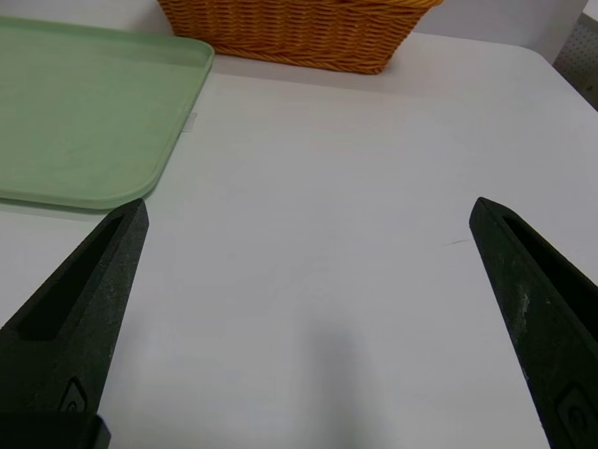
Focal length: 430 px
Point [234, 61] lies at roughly 438 millimeters from the camera.
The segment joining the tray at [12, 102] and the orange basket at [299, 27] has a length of 264 millimeters.
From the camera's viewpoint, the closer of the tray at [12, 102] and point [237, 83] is the tray at [12, 102].
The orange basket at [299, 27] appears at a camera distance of 414 millimeters.
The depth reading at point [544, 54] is 610 millimeters.
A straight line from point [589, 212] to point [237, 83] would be 306 millimeters long.
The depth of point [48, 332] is 75 millimeters.
